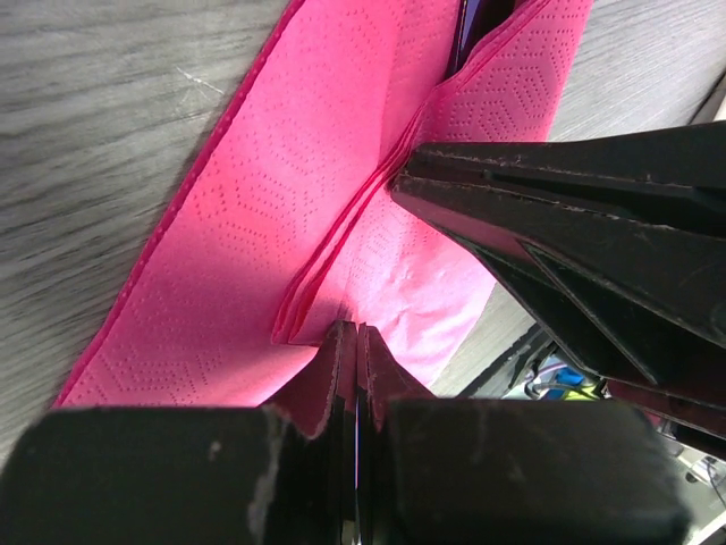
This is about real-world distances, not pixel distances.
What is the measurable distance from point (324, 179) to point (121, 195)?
4.3 cm

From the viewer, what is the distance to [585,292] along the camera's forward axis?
99 mm

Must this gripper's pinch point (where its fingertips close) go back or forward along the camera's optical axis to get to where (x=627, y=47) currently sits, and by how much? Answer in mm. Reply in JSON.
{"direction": "forward", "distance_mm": 45}

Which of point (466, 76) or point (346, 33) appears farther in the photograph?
point (466, 76)

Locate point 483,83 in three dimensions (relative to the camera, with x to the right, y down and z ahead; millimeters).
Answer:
(30, -47, 110)

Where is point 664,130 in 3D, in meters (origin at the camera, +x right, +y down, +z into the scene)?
(0.057, -0.028, 0.084)

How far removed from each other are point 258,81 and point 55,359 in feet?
0.21

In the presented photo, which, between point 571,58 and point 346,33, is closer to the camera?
point 346,33

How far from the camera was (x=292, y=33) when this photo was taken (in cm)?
7.6

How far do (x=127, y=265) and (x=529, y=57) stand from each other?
0.342 feet

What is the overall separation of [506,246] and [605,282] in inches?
0.97

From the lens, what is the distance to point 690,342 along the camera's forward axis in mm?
101

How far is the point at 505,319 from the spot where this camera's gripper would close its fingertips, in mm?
206

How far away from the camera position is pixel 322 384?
9.0cm

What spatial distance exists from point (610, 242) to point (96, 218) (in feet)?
0.29

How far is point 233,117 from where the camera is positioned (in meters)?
0.08

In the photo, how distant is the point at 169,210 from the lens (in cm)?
8.0

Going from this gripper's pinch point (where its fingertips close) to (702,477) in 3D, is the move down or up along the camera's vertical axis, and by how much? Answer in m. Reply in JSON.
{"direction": "down", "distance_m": 0.408}

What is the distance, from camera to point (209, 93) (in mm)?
74

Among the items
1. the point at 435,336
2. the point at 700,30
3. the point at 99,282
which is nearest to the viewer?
the point at 99,282

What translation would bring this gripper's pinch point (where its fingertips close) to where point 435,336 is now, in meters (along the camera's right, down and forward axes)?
(0.033, 0.007, 0.036)

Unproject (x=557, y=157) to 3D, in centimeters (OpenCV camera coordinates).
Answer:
(4.1, -2.5, 9.3)

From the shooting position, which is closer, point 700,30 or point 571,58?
point 571,58

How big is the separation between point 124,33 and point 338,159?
0.05 m

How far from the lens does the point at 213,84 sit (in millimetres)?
73

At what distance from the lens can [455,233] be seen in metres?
0.11

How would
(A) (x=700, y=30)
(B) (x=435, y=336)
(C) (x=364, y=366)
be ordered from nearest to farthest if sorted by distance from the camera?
1. (C) (x=364, y=366)
2. (B) (x=435, y=336)
3. (A) (x=700, y=30)
